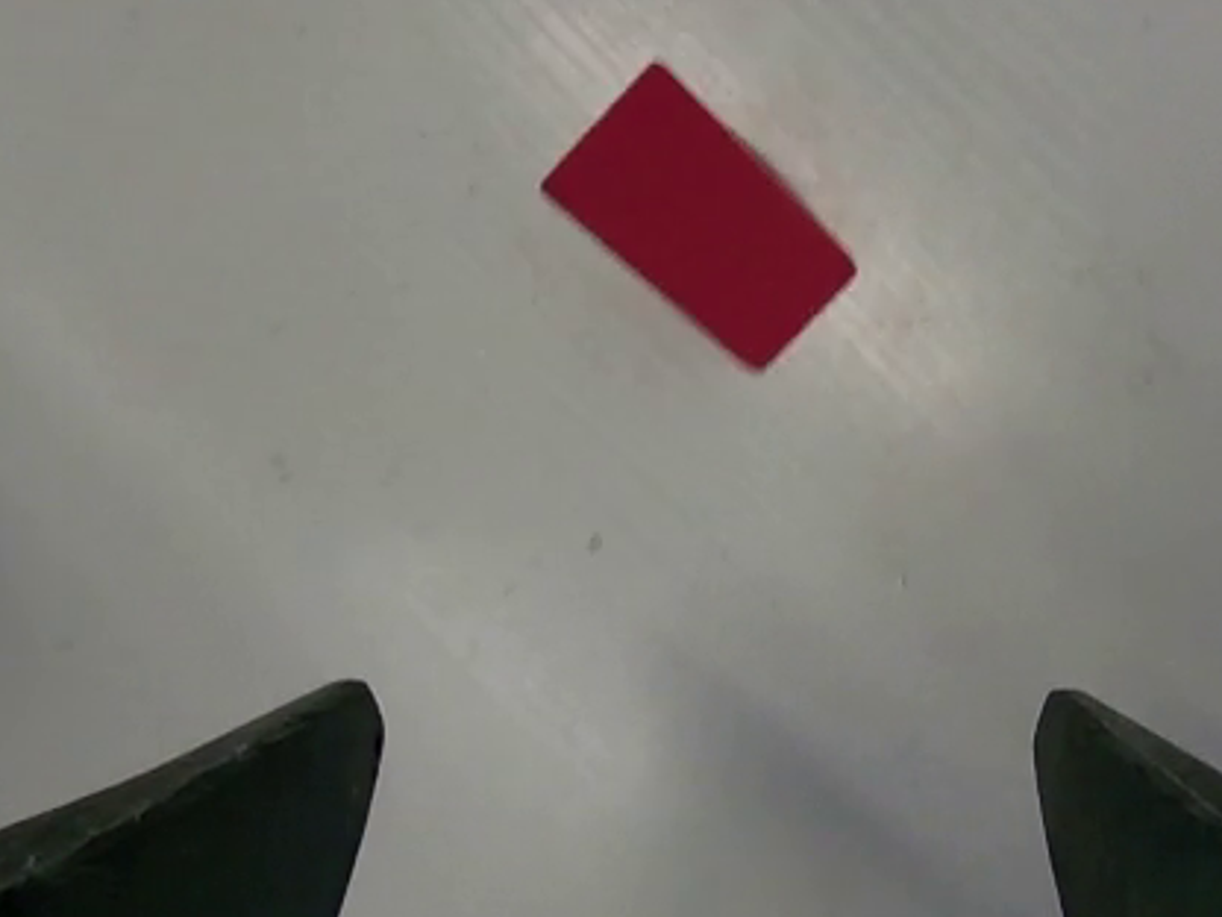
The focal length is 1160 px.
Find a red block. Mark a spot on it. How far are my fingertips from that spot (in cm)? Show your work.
Where the fingertips would meet: pixel (700, 713), depth ≈ 14.9 cm
Red block: pixel (656, 177), depth ≈ 21.1 cm
Ahead = object depth - fingertip depth = 21.1 - 14.9 = 6.2 cm
Right of the fingertips ≈ -1.1 cm
Down from the fingertips ≈ -9.0 cm
Straight-line distance = √(ahead² + right² + down²) = √(6.2² + (-1.1)² + (-9.0)²) = 11.0 cm
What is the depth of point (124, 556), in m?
0.27
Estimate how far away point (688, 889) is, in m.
0.24
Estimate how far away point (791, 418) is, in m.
0.23
